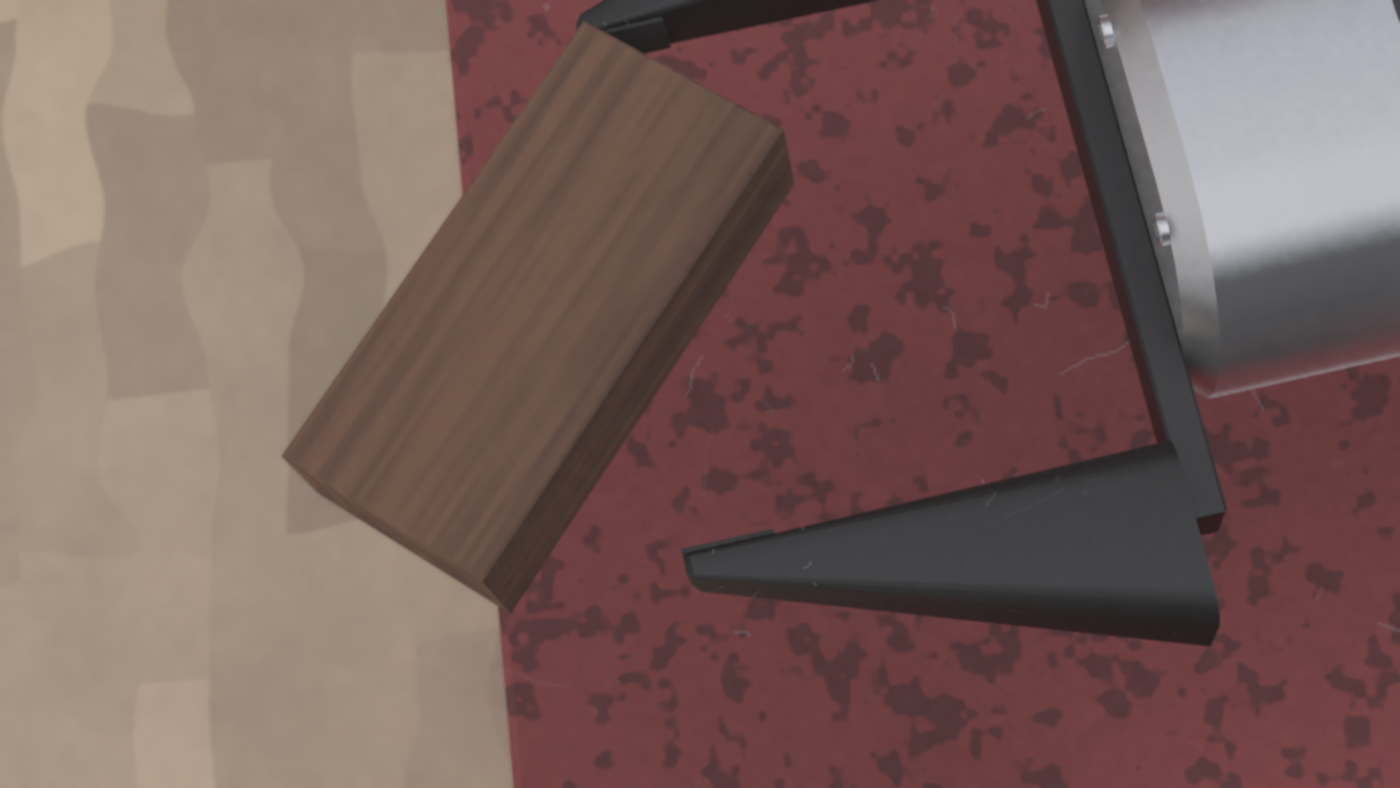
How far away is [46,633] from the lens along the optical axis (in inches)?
46.51

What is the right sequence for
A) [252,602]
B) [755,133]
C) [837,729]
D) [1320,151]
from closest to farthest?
[1320,151] → [755,133] → [837,729] → [252,602]

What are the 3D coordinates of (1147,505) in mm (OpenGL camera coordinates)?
(67, -17, -355)

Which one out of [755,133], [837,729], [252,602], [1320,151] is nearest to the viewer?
[1320,151]

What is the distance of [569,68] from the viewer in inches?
15.31

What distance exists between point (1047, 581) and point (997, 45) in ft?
0.627

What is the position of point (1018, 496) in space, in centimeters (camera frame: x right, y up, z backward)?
(4.8, -1.6, -36.0)

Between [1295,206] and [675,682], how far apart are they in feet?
0.612

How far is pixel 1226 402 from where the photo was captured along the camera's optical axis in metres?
0.500

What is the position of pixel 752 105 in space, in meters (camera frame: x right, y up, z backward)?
(0.011, 0.062, -0.513)

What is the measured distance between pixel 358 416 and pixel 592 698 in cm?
13.1

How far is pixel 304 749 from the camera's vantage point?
1.170 metres

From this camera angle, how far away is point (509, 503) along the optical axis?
367mm

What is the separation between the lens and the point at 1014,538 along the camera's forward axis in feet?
1.175

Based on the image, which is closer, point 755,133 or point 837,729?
point 755,133

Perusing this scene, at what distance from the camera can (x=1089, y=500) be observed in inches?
14.07

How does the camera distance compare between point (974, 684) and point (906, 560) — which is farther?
point (974, 684)

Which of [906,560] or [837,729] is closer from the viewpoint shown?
[906,560]

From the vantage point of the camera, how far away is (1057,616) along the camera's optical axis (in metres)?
0.361

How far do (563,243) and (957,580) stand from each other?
0.083 m

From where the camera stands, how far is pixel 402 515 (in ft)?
1.210

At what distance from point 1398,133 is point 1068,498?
0.238 ft
